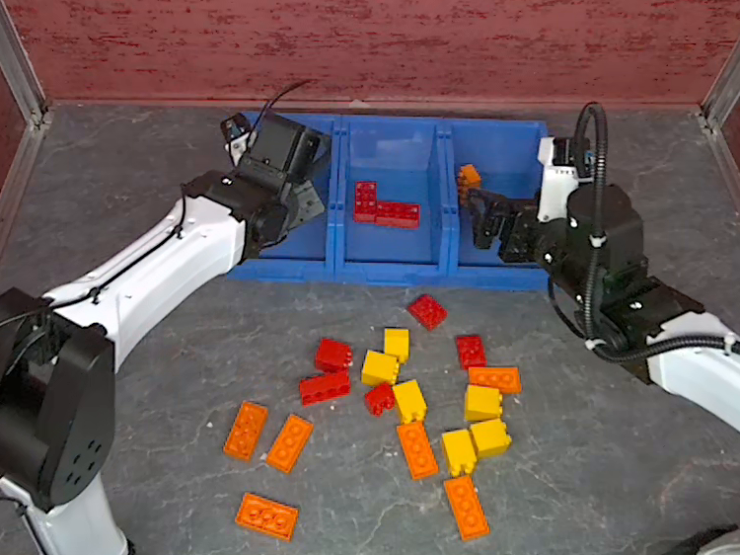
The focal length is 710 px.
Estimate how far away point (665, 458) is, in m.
0.871
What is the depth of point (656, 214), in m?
1.100
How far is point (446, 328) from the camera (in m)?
0.978
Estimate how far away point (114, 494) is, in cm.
84.3
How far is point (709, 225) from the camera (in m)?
1.093
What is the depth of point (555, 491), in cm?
84.4
